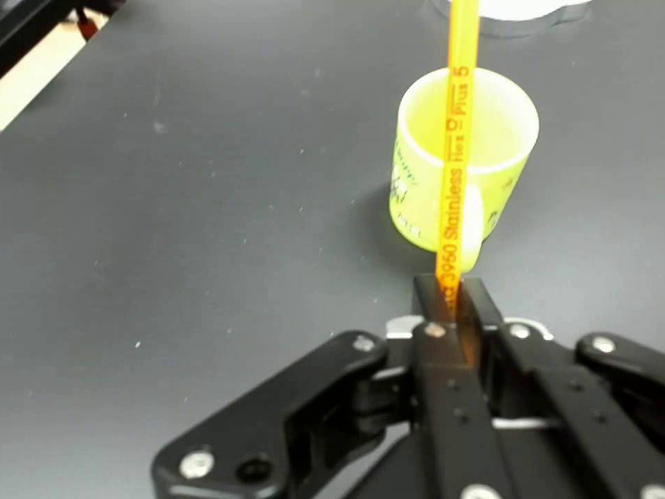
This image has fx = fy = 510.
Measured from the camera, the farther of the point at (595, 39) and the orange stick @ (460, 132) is the point at (595, 39).
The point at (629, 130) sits 42.9 centimetres from the camera.
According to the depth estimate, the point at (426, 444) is 8.7 centimetres from the camera.
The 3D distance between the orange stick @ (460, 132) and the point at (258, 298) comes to 24.3 centimetres.
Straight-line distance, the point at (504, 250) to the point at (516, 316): 5.4 centimetres.
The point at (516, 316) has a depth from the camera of 34.3 centimetres.
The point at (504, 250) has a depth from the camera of 37.2 centimetres.
